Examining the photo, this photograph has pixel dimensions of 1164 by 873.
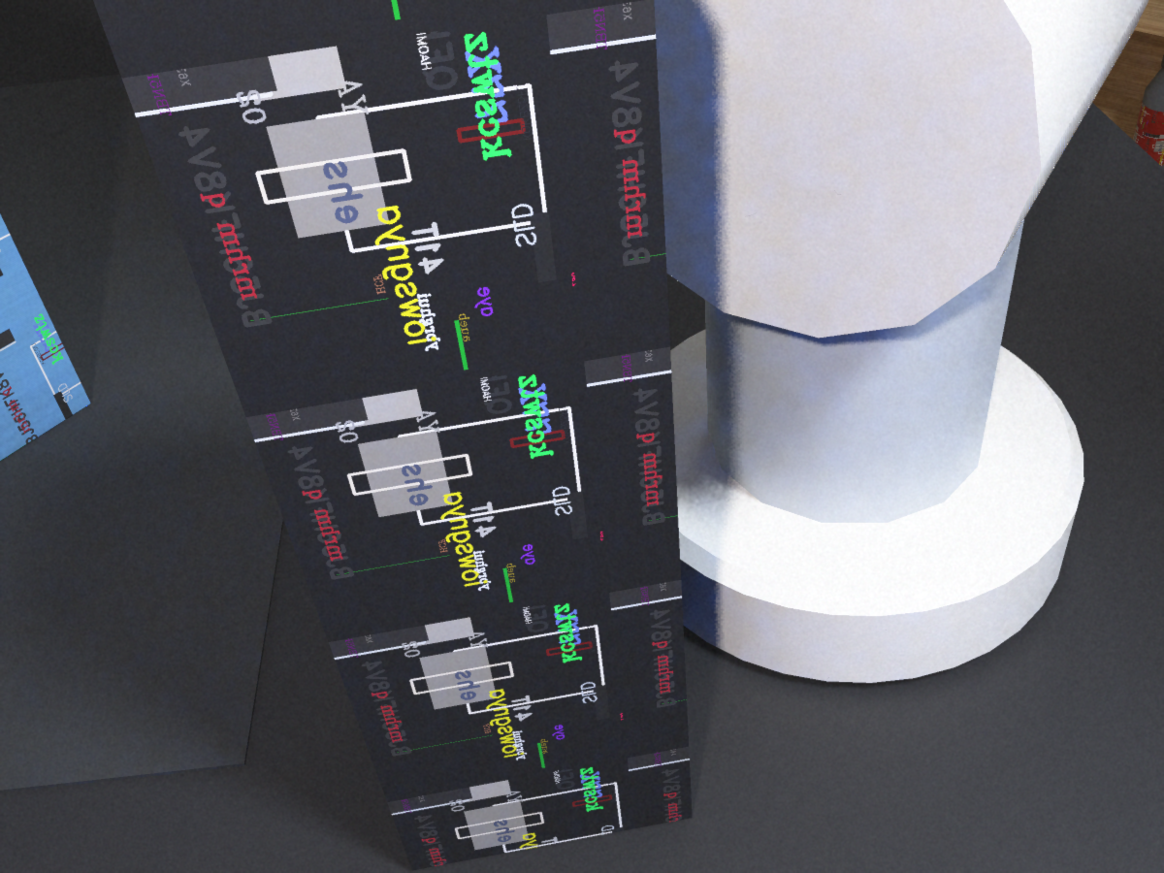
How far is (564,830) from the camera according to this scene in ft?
0.933

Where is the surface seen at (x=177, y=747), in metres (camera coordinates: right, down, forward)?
(-0.106, 0.082, 0.317)

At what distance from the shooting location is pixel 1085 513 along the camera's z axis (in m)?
0.351

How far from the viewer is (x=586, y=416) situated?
7.86 inches

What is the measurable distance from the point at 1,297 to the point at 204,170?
0.262 m

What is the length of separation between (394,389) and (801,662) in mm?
161

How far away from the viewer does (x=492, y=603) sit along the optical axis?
0.227 meters

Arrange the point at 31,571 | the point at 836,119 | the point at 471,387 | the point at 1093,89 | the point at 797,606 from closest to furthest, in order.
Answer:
the point at 471,387
the point at 836,119
the point at 1093,89
the point at 797,606
the point at 31,571

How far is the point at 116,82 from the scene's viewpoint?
62.3 centimetres

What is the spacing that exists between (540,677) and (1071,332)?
257mm

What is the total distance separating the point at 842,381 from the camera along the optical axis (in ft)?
0.912

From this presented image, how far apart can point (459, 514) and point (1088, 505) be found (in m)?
0.222

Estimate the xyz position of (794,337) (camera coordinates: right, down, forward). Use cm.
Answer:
(4.9, -2.3, 27.5)

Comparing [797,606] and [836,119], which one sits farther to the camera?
[797,606]

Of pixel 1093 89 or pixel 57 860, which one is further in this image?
pixel 57 860

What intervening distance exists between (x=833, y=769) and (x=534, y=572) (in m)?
0.117

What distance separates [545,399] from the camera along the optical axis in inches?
7.71

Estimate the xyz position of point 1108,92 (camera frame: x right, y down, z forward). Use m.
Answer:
(0.806, -0.527, 1.847)

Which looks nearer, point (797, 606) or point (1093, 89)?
point (1093, 89)

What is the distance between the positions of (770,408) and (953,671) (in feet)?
0.288

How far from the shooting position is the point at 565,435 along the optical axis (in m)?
0.202

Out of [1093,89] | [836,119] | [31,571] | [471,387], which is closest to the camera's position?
[471,387]

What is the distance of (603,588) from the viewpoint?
22.9 centimetres
